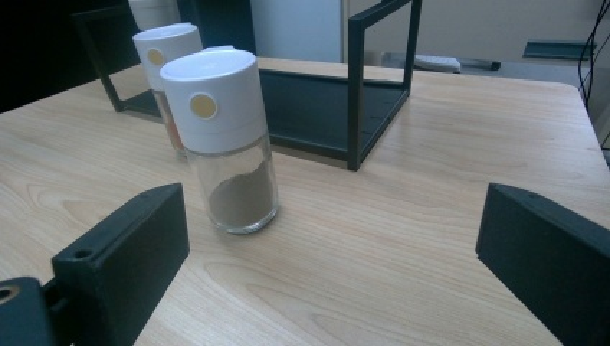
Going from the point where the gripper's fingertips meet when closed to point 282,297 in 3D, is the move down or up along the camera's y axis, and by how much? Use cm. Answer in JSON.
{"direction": "down", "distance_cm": 8.1}

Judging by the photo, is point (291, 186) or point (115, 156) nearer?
point (291, 186)

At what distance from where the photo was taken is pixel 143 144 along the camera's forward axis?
42.9cm

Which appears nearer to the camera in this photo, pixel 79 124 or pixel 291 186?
pixel 291 186

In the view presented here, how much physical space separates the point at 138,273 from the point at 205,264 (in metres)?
0.20

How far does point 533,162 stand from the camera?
0.32 metres

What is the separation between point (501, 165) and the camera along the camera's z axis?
31.8 centimetres

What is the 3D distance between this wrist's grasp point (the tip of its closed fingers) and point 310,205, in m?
0.18

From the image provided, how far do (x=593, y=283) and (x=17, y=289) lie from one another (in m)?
0.11

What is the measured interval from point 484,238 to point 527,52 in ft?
5.34

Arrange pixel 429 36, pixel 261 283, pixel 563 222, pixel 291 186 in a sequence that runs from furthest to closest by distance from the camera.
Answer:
pixel 429 36
pixel 291 186
pixel 261 283
pixel 563 222

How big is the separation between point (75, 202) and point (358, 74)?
317 mm

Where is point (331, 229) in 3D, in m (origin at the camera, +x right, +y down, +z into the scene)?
(0.023, 0.048, 0.266)

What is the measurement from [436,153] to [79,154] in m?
0.45

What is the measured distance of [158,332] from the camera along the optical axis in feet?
0.69

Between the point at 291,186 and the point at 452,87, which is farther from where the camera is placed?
the point at 452,87

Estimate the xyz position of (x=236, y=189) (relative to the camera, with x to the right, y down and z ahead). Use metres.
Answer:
(-0.050, 0.012, 0.231)

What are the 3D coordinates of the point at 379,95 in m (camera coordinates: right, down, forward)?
(0.106, -0.110, 0.447)

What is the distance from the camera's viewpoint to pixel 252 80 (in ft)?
0.65

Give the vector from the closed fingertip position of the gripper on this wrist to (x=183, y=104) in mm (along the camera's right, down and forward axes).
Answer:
(-83, -48, 78)

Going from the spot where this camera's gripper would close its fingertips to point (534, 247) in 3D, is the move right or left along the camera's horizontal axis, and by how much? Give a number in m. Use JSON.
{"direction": "right", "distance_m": 0.047}

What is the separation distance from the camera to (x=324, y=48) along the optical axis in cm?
187.1

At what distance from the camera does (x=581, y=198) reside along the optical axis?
271 millimetres

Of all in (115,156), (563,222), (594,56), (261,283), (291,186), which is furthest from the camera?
(594,56)

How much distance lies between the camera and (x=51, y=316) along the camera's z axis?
51 mm

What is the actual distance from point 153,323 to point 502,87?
1.733 ft

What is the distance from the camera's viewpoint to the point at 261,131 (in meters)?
0.22
